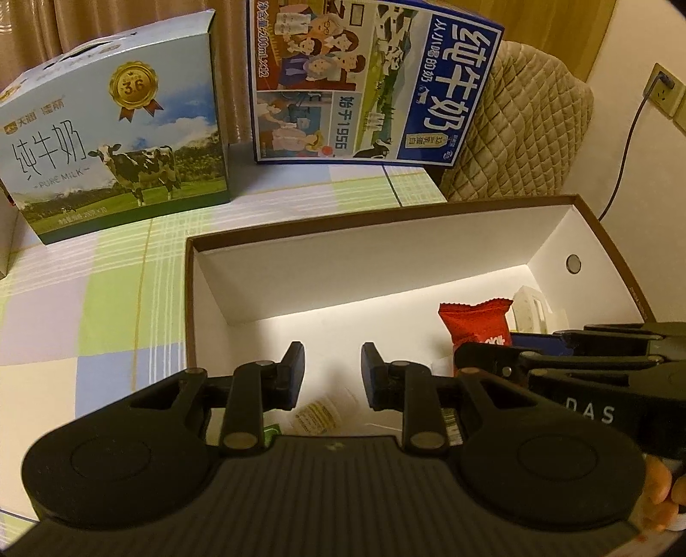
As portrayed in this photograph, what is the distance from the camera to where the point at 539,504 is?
3.6cm

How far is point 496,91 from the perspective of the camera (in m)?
0.391

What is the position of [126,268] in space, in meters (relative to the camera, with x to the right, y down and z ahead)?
(-0.221, -0.005, 0.288)

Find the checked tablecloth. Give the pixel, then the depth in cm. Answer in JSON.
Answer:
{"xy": [86, 300], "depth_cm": 26.0}

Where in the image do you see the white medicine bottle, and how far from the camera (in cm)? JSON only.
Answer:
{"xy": [322, 411], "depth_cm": 23.5}

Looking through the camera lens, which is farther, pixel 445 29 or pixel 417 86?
pixel 417 86

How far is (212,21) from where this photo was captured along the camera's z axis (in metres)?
0.217

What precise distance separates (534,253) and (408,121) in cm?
21.7

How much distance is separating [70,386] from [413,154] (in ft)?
1.577

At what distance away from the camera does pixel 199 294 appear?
0.578ft

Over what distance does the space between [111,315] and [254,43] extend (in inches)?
12.02

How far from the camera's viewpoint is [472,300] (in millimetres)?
304

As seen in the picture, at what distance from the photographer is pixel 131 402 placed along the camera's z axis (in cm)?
6.8

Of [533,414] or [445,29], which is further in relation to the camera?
[445,29]

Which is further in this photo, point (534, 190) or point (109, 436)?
point (534, 190)

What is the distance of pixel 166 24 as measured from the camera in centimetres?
21.0

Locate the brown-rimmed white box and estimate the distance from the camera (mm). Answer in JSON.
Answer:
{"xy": [386, 266], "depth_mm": 251}

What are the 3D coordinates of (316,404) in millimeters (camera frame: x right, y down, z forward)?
(-15, 104, 238)

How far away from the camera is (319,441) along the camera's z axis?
6.1cm

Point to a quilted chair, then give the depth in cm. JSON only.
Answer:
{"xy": [528, 124], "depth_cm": 44.9}

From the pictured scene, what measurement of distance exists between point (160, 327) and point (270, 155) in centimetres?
24.5
